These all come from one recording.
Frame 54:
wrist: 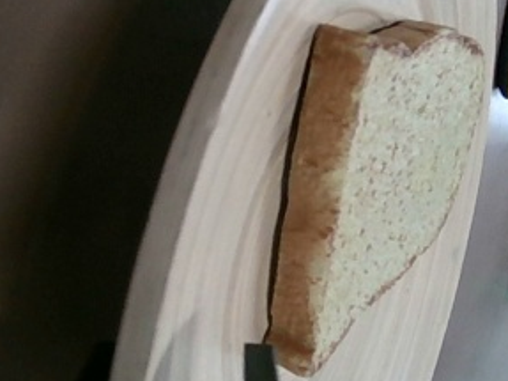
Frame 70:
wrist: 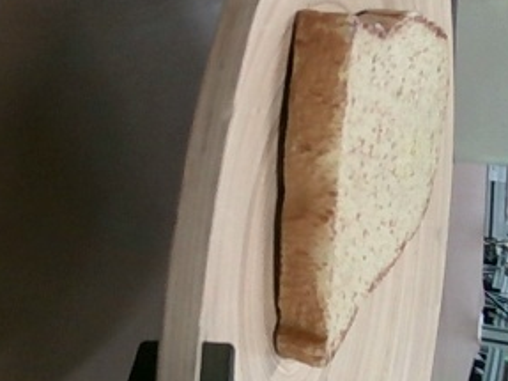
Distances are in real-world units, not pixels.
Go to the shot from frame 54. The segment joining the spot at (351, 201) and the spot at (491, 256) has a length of 0.676 metres.
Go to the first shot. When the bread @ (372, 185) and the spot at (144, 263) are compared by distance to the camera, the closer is the spot at (144, 263).
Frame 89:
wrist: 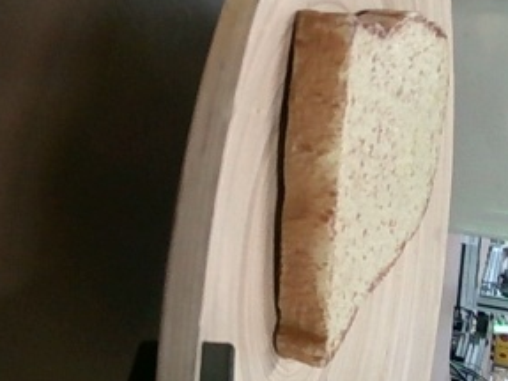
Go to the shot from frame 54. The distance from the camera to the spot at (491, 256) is 0.853 metres.
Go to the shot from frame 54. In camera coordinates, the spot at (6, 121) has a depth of 0.141 metres.
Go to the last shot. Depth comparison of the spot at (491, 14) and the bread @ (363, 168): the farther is the spot at (491, 14).
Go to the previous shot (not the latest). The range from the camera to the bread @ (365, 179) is 0.234 metres.
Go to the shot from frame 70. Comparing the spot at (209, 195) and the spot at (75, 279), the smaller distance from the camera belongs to the spot at (209, 195).
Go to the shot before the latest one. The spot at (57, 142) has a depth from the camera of 0.228 metres.
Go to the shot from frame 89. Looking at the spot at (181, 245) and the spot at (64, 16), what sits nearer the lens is the spot at (181, 245).
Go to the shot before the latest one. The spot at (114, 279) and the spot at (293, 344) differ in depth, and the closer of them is the spot at (293, 344).
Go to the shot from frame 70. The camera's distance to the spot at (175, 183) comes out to 0.303 metres.
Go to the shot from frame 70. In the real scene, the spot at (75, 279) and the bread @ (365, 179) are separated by 0.108 metres, point to point.
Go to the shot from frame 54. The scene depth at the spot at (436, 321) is 0.370 metres.
